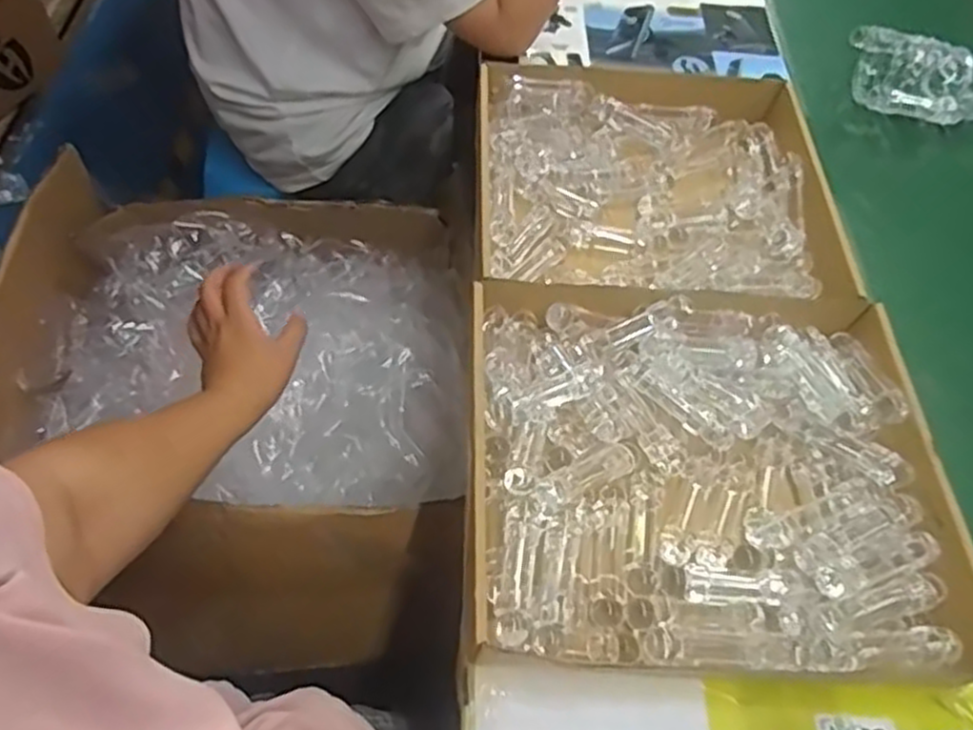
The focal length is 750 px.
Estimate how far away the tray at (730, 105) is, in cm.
67.8
